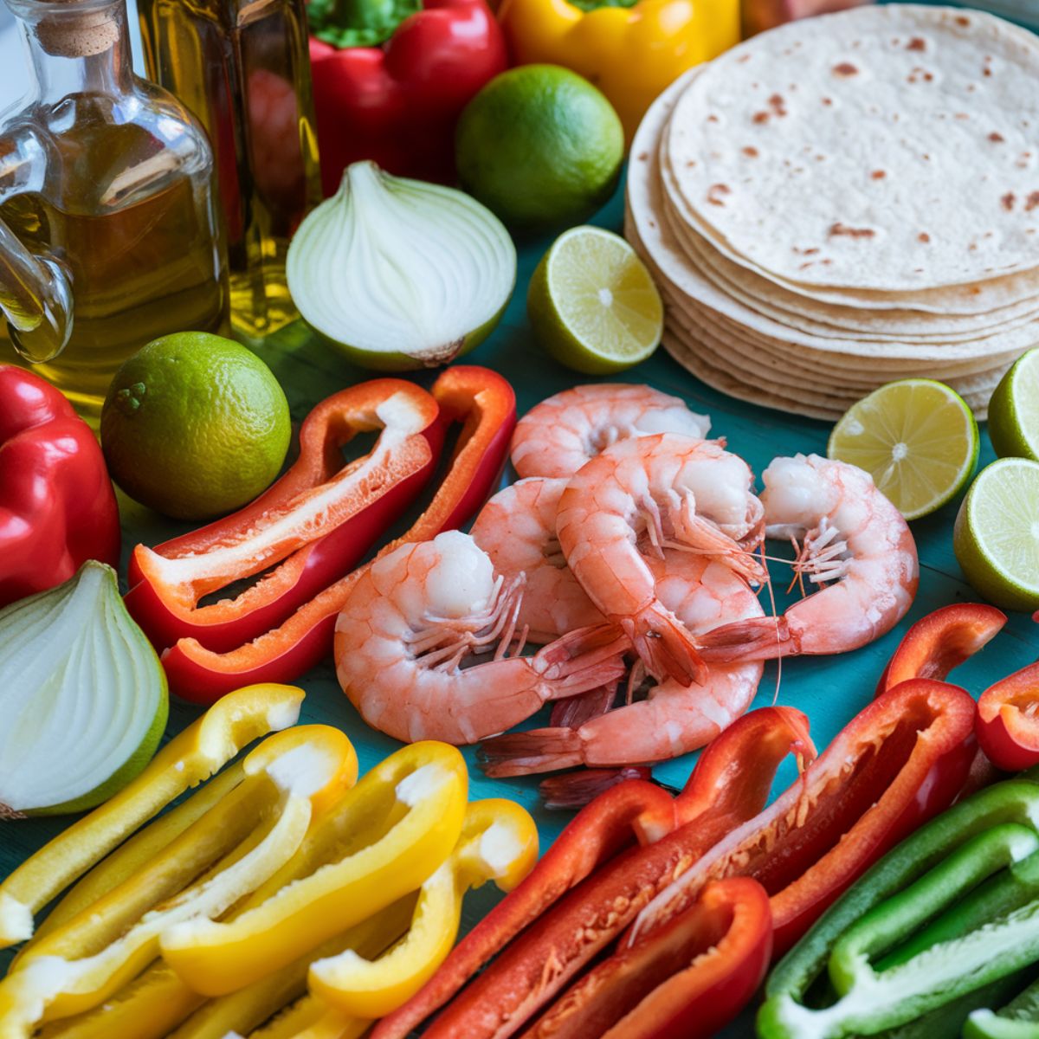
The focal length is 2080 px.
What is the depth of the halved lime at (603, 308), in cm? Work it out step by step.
Edge pixels: (592, 226), (592, 374)
Actual size: about 5.1 cm
Size in the image = 374 - 226 = 148 px
Distance = focal length * actual size / size in the image = 2080 * 5.1 / 148 = 71.7 cm
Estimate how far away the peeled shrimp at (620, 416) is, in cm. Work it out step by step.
Edge pixels: (514, 471), (708, 416)
Actual size: about 6.7 cm
Size in the image = sqrt((708 - 514)^2 + (471 - 416)^2) = 202 px
Distance = focal length * actual size / size in the image = 2080 * 6.7 / 202 = 69.0 cm
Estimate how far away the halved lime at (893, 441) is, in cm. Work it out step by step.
Edge pixels: (852, 405), (959, 491)
Actual size: about 4.5 cm
Size in the image = sqrt((959 - 852)^2 + (491 - 405)^2) = 137 px
Distance = focal length * actual size / size in the image = 2080 * 4.5 / 137 = 68.3 cm
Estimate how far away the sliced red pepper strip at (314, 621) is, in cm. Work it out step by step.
Edge pixels: (194, 703), (512, 386)
Actual size: about 14.3 cm
Size in the image = sqrt((512 - 194)^2 + (703 - 386)^2) = 449 px
Distance = focal length * actual size / size in the image = 2080 * 14.3 / 449 = 66.2 cm
